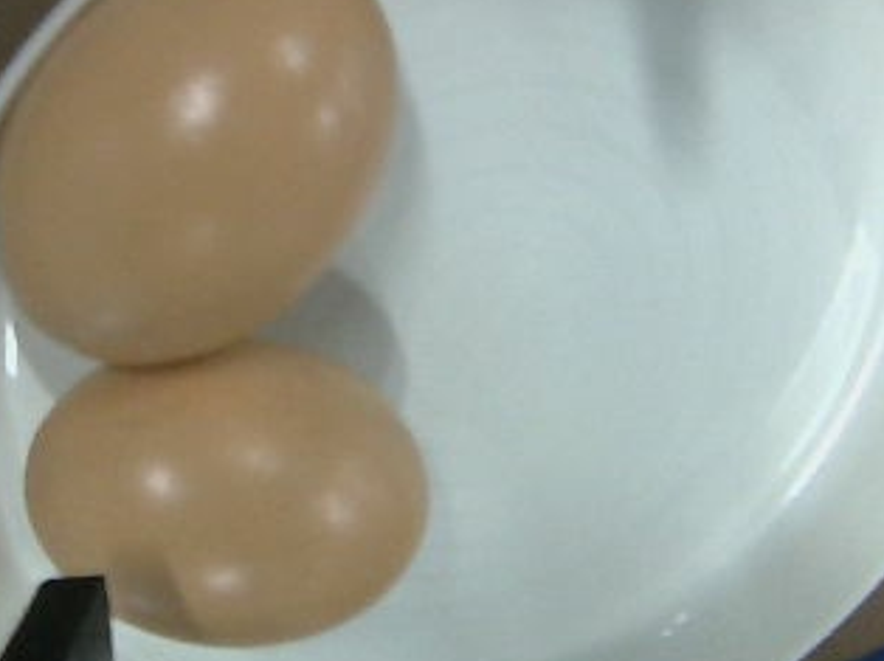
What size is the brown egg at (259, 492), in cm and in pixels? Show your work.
Actual span: about 5.3 cm
Edge pixels: (38, 532), (421, 464)
Apparent span = sqrt((421 - 38)^2 + (532 - 464)^2) = 389 px
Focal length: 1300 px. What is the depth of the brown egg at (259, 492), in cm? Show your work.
Distance from the camera = focal length * actual span / apparent span = 1300 * 5.3 / 389 = 17.7 cm
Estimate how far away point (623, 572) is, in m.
0.244
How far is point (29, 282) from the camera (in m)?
0.157
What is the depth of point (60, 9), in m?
0.156
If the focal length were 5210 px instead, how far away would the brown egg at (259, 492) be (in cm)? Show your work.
Distance from the camera = focal length * actual span / apparent span = 5210 * 5.3 / 389 = 71.0 cm
